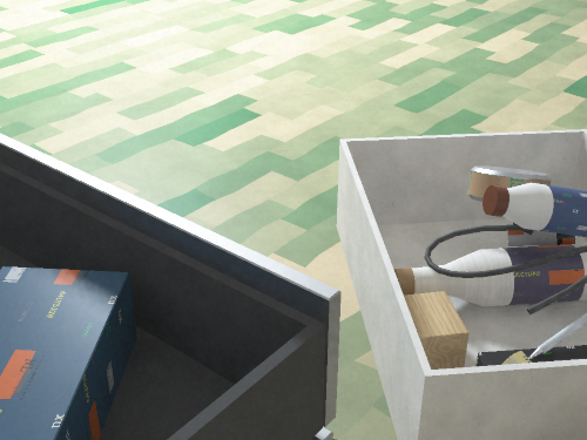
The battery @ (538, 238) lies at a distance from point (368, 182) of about 21 cm.
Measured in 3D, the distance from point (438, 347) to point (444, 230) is 26 cm.
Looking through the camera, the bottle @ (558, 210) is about 76 cm away.
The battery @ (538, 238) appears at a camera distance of 85 cm.
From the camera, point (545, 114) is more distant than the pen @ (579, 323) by 56 cm.
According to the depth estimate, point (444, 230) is 96 cm from the camera.
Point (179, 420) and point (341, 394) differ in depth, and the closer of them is point (179, 420).
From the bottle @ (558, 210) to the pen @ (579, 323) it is 11 cm.
